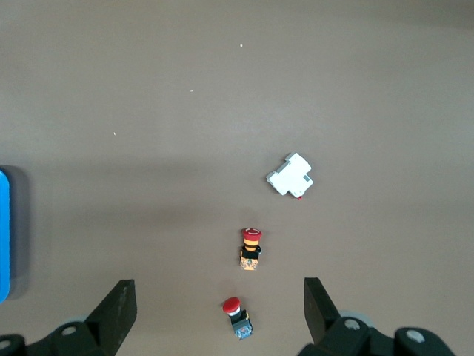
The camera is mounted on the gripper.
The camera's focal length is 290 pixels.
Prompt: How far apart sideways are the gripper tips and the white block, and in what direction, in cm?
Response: right: 11.3 cm

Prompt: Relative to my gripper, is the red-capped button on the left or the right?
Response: right

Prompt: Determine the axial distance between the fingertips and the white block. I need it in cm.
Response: 38.5 cm

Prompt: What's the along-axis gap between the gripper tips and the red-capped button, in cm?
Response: 38.9 cm

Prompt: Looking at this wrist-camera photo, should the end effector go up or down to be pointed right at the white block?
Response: up

